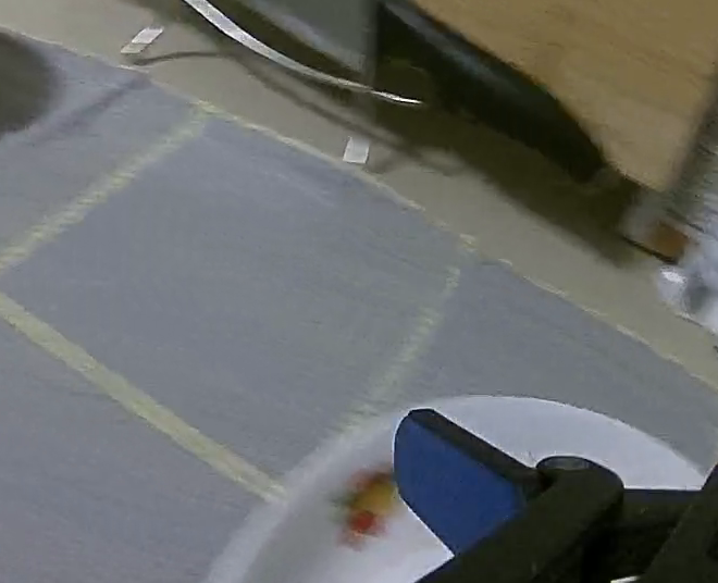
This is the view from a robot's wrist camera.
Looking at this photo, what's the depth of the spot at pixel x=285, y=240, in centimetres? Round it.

34 centimetres

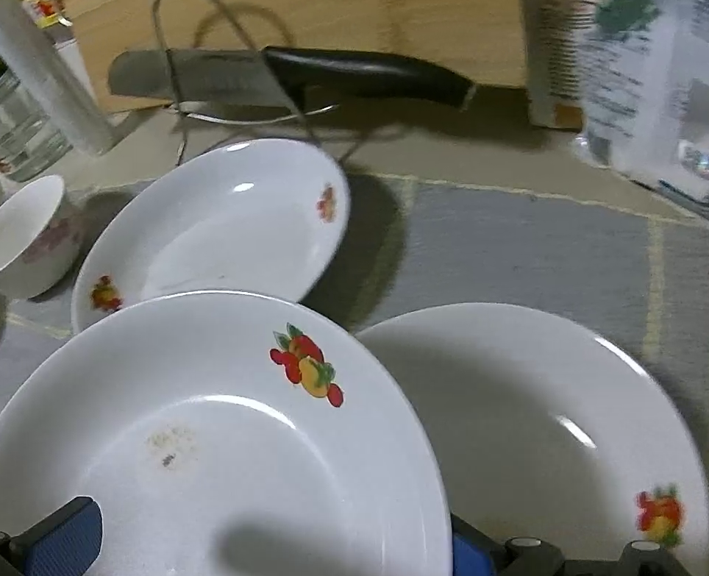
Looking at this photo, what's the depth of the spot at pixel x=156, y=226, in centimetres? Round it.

35 centimetres

